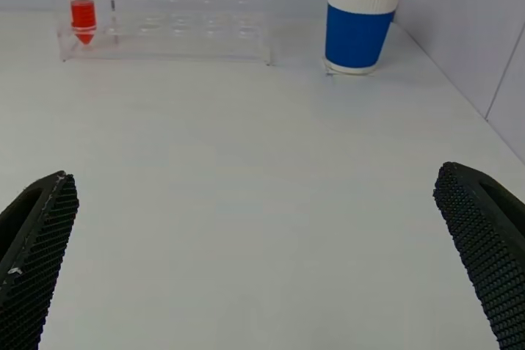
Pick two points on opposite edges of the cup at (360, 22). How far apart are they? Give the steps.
Physical span: about 6.3 cm
Edge pixels: (327, 21), (389, 24)
Apparent span = sqrt((389 - 327)^2 + (24 - 21)^2) = 62 px
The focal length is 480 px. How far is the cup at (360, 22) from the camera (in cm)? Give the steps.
Depth = focal length * physical span / apparent span = 480 * 6.3 / 62 = 48.8 cm
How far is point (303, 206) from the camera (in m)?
0.34
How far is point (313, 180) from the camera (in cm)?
36.7
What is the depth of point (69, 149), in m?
0.39
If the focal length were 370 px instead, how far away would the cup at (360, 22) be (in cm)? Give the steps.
Depth = focal length * physical span / apparent span = 370 * 6.3 / 62 = 37.6 cm
